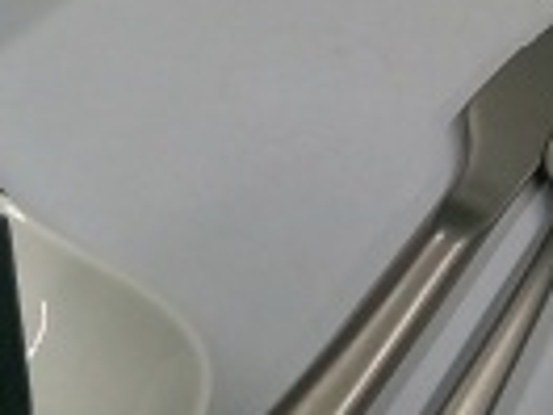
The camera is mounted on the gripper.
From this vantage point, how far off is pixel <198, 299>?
17.0 cm
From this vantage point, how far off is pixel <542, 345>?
16.4 cm
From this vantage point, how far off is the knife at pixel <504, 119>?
19.2 cm
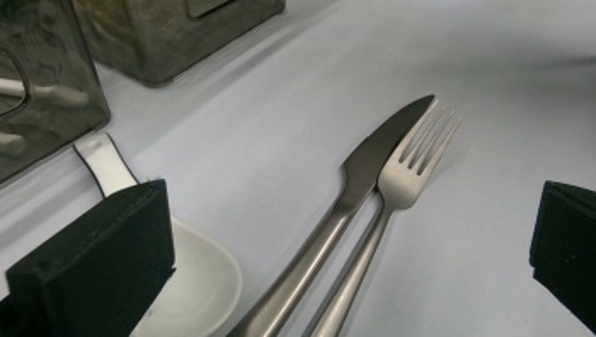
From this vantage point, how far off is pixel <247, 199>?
18.2 cm
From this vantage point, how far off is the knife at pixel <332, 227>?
17.1 cm
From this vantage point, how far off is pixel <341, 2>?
33.8 cm
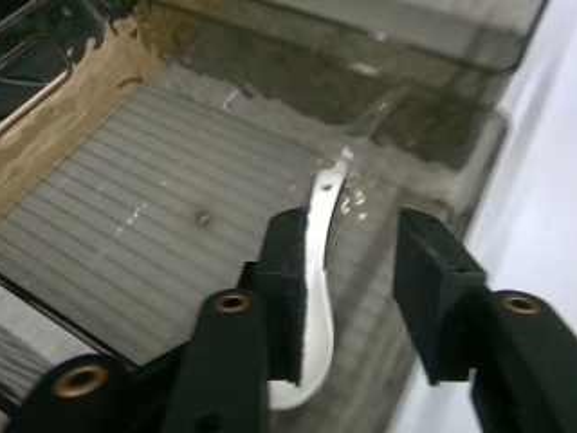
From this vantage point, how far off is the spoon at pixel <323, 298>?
18.7 cm
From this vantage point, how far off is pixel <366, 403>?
17.6 cm
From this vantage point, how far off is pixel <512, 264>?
19.9 cm
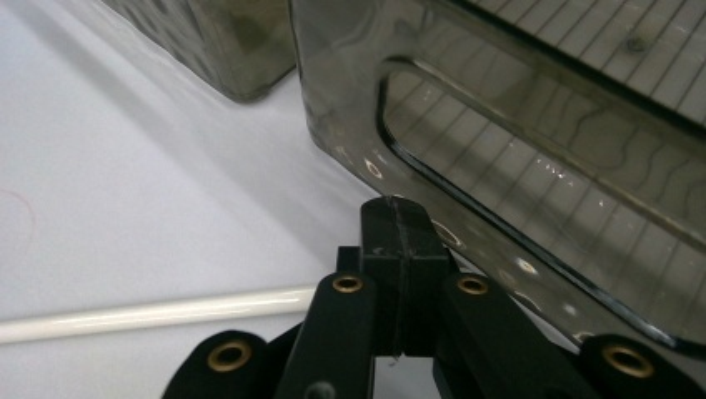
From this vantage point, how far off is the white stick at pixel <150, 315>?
10.6 cm
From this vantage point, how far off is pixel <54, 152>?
13.0 cm
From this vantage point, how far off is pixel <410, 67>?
7.1 cm
